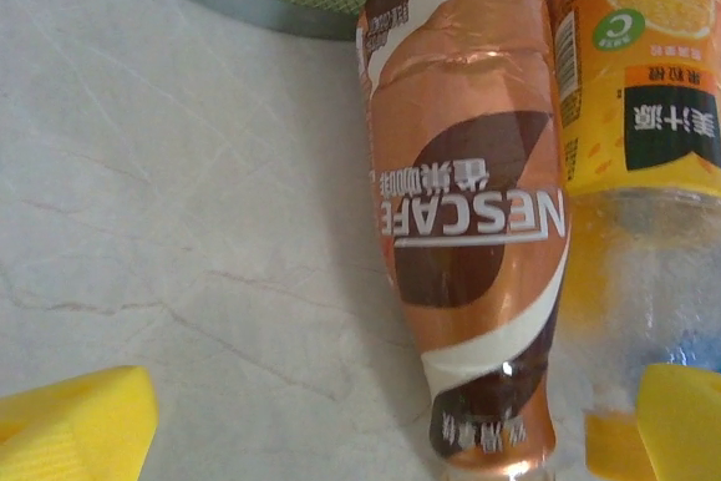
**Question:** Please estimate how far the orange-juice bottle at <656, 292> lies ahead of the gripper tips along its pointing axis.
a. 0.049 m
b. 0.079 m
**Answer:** a

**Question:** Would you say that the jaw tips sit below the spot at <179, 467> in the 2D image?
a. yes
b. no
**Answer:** b

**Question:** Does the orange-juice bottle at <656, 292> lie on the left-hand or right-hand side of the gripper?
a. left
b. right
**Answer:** b

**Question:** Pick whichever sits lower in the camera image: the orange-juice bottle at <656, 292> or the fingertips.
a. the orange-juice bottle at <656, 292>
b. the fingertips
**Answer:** b

